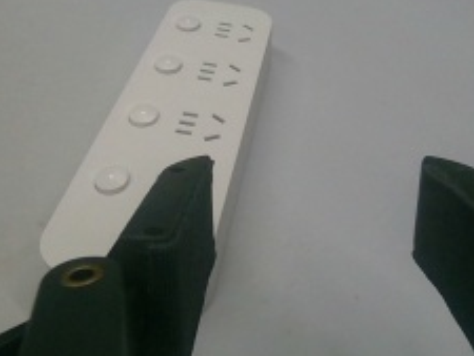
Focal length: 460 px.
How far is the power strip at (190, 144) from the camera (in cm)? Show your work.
True size ≈ 7.0 cm
Edges: (104, 125), (243, 157)
Apparent size = √((243 − 104)² + (157 − 125)²) = 143 px
Depth = focal length × true size ÷ apparent size = 460 × 7.0 ÷ 143 = 22.5 cm
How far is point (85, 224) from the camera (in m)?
0.185
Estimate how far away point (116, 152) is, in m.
0.211
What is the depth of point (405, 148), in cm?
28.0
